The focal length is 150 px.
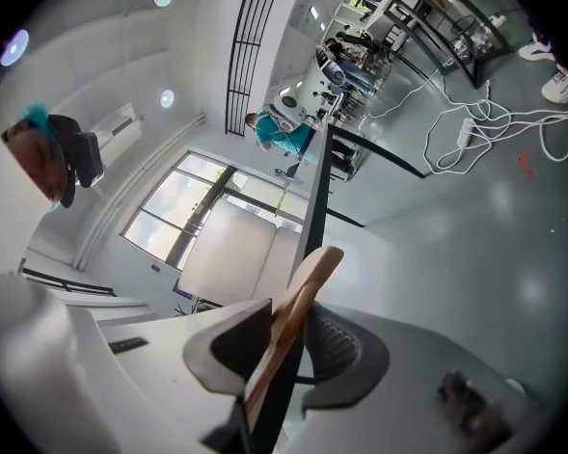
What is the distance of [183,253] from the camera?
10.155ft

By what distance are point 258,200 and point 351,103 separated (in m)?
3.50

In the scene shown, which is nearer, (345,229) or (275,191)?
(345,229)

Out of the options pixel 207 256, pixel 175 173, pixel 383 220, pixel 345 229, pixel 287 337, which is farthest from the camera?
pixel 175 173

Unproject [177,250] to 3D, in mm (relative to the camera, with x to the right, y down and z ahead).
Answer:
(-2584, 556, 3079)

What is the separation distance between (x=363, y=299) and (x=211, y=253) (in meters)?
0.97

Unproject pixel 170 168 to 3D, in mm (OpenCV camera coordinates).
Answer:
(-3684, -1904, 3845)

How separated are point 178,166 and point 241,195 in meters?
2.49

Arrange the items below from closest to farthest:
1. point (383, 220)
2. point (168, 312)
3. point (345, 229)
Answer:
point (383, 220)
point (345, 229)
point (168, 312)

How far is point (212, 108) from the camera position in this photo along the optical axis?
394.8 centimetres

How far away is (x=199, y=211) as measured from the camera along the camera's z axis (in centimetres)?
354.2

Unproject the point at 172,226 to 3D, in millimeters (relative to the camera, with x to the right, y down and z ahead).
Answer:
(-2911, -32, 3263)

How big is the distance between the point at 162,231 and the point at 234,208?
13.064ft

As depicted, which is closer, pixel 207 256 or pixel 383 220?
pixel 207 256

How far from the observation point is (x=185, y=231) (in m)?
3.28

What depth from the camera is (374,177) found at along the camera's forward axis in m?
1.26

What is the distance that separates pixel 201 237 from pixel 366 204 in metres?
1.35

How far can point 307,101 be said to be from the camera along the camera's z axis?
4.57 metres

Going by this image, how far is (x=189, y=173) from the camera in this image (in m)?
4.01

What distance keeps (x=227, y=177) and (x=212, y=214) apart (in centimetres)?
433.3

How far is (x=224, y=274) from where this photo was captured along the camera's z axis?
43.4 centimetres

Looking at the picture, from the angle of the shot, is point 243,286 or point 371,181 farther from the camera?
point 371,181

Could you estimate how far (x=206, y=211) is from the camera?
365.7 centimetres
